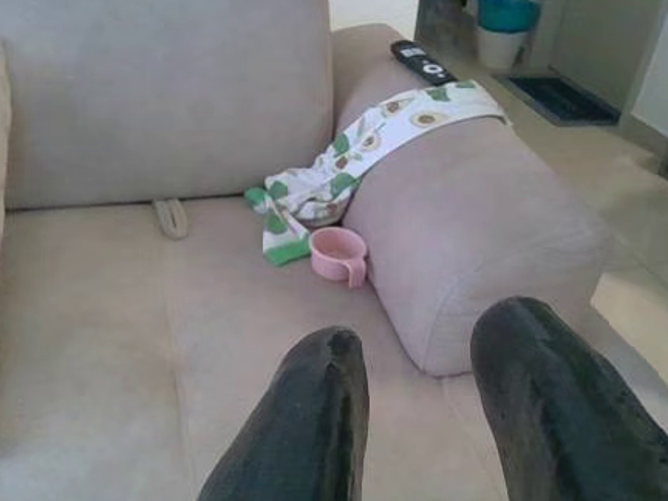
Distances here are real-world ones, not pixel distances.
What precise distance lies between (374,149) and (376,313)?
0.784 feet

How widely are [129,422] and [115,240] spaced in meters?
0.32

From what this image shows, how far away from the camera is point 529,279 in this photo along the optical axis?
66.1 cm

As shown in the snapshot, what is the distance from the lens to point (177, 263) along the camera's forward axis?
84.5cm

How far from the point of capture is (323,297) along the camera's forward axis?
813mm

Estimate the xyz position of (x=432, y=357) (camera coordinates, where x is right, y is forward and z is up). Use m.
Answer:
(0.113, 0.706, -0.124)

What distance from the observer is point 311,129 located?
0.98m

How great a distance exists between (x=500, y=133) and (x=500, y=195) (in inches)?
6.47

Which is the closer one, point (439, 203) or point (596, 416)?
point (596, 416)

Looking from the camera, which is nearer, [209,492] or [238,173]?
[209,492]

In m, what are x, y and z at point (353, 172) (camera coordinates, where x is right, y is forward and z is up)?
(0.028, 0.894, 0.109)

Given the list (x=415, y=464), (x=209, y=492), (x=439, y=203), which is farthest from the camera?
(x=439, y=203)

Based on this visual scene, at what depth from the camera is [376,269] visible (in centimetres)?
81.7

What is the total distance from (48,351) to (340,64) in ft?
2.17

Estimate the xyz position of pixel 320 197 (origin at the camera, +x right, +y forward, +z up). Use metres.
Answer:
(-0.019, 0.924, 0.076)

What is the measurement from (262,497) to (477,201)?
2.292ft

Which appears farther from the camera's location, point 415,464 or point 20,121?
point 20,121

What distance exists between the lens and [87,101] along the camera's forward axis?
0.89m

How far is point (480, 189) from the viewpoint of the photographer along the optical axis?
2.447ft

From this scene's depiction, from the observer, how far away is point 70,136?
0.90 meters

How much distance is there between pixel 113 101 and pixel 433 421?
2.047 feet

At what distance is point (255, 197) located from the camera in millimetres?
953

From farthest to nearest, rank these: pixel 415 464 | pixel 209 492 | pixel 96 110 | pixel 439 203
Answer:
pixel 96 110 → pixel 439 203 → pixel 415 464 → pixel 209 492
